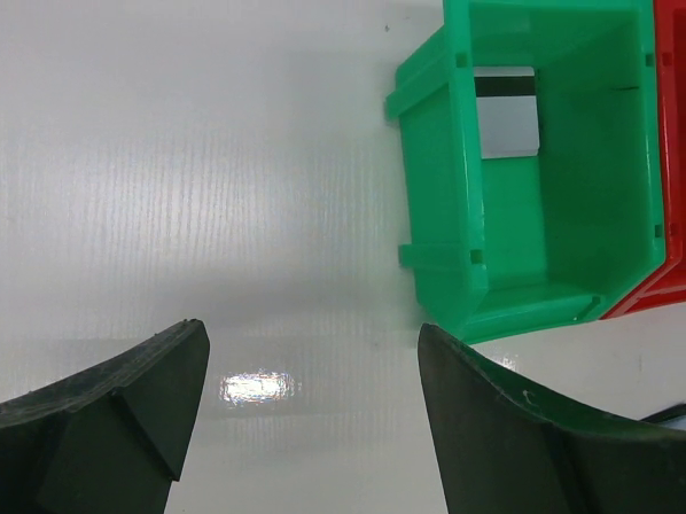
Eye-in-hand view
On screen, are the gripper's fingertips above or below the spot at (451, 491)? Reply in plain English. The gripper's fingertips appear above the spot at (451, 491) in the 2D image.
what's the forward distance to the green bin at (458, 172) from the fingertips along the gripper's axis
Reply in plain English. The approach depth from the fingertips to the green bin at (458, 172) is about 3.4 in.
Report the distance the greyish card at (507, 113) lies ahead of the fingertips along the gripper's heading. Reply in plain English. Looking down the gripper's axis, the fingertips are behind the greyish card at (507, 113) by 7.2 in.
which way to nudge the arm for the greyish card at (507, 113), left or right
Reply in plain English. Aligning the TCP with the greyish card at (507, 113) requires a shift to the right.
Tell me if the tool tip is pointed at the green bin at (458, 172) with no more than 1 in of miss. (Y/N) N.
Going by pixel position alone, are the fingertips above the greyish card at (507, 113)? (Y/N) N.
